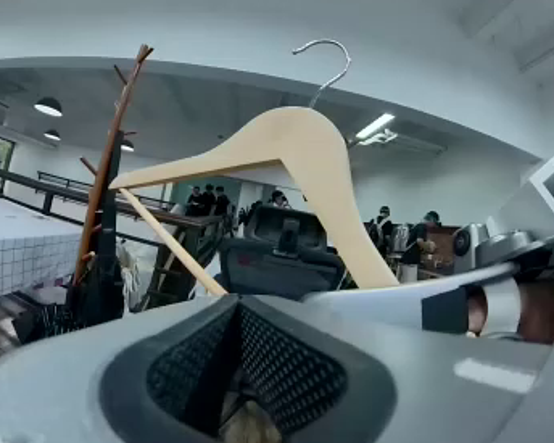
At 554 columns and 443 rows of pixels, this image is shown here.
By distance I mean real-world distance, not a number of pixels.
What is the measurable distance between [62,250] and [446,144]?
5.388 m

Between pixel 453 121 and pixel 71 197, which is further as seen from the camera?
pixel 453 121

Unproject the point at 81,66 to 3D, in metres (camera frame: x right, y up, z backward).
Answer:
(-1.779, 1.393, -1.494)

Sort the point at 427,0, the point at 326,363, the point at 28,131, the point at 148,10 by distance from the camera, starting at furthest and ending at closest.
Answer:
the point at 28,131 → the point at 427,0 → the point at 148,10 → the point at 326,363

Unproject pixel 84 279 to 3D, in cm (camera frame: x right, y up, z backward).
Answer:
(-67.5, -23.7, -71.2)

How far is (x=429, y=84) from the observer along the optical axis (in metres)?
1.768

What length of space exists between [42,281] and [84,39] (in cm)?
203.5

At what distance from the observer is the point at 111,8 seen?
134.3 centimetres

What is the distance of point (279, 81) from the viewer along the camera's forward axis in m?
1.641

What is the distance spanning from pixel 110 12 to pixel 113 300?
94.74 inches

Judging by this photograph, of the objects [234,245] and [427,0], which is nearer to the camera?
[234,245]

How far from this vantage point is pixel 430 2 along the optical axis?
171.5cm

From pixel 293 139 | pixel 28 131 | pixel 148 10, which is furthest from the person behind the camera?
pixel 28 131

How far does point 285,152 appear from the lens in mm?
159

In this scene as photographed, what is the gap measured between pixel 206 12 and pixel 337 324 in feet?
7.523

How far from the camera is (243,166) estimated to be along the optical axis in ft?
0.564

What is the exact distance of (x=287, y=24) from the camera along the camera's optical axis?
5.171 feet

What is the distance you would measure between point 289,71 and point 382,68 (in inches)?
31.35

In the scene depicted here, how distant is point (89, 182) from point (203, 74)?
19.402 feet

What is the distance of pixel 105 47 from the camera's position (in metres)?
1.376

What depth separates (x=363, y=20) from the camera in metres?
1.653

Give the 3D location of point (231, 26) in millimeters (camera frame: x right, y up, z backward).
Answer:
(-313, 1532, -1517)

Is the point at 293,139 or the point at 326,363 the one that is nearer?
the point at 326,363
